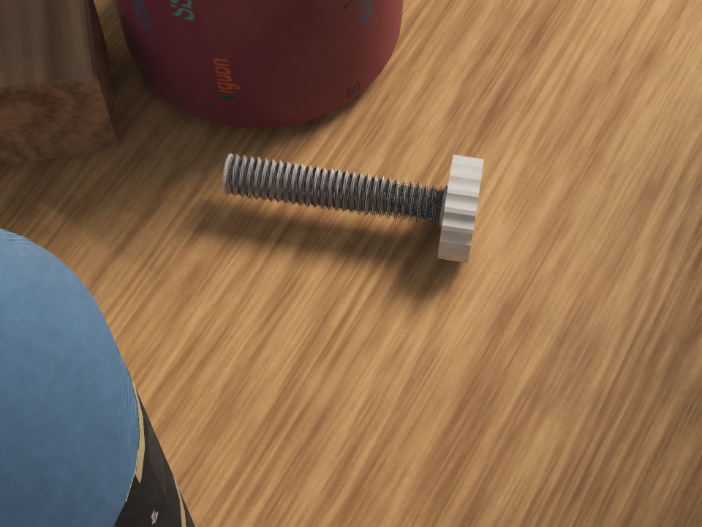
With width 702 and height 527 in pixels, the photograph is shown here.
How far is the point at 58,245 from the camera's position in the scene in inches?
14.04

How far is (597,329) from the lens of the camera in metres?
0.345

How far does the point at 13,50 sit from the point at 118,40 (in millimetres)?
52

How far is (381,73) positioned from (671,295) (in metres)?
0.109

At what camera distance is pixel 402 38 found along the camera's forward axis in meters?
0.389

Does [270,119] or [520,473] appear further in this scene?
[270,119]

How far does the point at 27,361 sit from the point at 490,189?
0.695 feet

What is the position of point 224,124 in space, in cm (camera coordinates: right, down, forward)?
(-3.7, -4.0, 36.7)

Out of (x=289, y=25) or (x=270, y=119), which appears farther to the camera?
(x=270, y=119)

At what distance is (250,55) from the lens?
33.6 cm

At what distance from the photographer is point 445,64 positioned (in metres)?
0.384

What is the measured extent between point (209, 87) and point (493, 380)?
0.113m

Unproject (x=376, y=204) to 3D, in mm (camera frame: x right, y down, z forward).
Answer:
(7, -16, 343)

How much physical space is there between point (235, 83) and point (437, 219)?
67mm

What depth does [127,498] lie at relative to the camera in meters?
0.205

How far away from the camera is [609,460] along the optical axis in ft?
1.075

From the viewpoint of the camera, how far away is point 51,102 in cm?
34.4

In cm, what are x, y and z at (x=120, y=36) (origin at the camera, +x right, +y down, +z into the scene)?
(-7.1, -7.0, 39.0)

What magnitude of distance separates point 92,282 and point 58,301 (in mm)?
167

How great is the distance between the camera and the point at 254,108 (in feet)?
1.175
